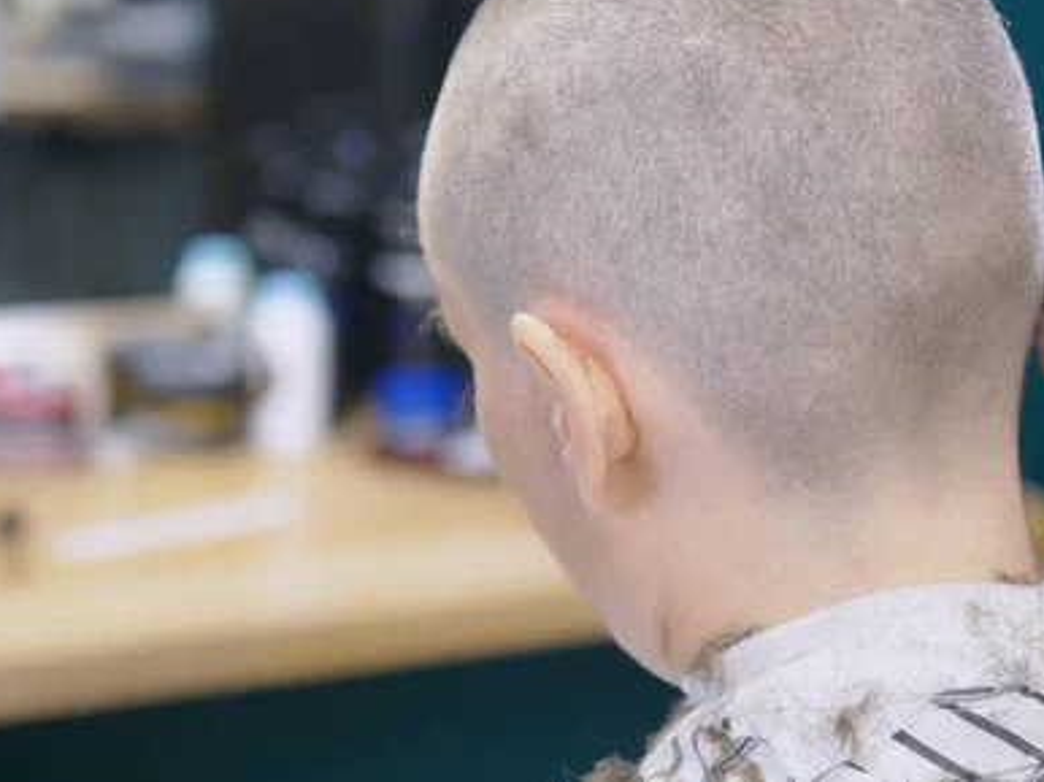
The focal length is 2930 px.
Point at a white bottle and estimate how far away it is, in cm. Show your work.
Location: (293, 366)
Edge pixels: (290, 271), (293, 455)
Span in the image = √((293 − 290)² + (455 − 271)²) = 184 px
True span ≈ 15.5 cm
Depth = focal length × true span / span in the image = 2930 × 15.5 / 184 = 246.8 cm
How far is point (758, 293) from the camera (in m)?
1.32
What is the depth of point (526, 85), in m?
1.35
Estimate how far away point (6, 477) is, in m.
2.33
